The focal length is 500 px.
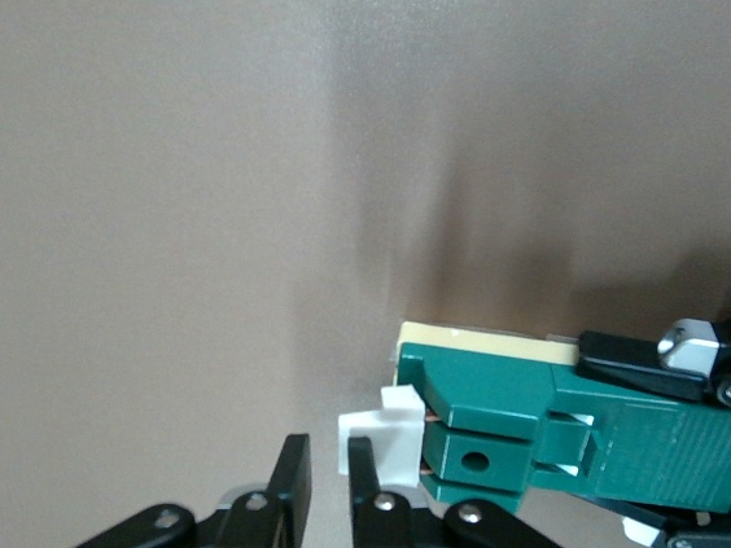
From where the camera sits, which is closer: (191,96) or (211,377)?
(191,96)

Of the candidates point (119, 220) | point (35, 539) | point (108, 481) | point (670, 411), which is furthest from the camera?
point (35, 539)

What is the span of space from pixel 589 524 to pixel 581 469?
0.209 feet

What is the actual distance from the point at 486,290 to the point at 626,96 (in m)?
0.075

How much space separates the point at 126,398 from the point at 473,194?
181 millimetres

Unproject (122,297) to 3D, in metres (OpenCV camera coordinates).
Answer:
(-0.103, 0.010, 0.210)

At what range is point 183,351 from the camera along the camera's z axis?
215mm

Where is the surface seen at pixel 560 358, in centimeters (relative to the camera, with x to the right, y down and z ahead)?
(6.7, 2.9, 17.1)

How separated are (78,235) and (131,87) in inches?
2.60

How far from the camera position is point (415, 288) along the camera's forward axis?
0.185 meters

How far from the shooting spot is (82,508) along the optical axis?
26.7 cm

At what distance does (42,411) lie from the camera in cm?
24.5

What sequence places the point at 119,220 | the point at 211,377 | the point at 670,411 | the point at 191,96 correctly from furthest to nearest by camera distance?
1. the point at 211,377
2. the point at 119,220
3. the point at 191,96
4. the point at 670,411

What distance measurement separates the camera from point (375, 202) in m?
0.176

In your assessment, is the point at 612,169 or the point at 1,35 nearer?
the point at 612,169

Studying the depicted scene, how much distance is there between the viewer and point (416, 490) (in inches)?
5.72

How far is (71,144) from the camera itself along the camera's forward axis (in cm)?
19.0

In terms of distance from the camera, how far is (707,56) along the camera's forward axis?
144 millimetres

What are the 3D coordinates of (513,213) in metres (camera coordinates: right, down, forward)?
(0.050, -0.020, 0.169)

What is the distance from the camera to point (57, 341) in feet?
0.741

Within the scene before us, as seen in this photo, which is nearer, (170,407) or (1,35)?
(1,35)

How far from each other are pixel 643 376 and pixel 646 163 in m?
0.066

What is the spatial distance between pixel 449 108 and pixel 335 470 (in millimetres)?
161
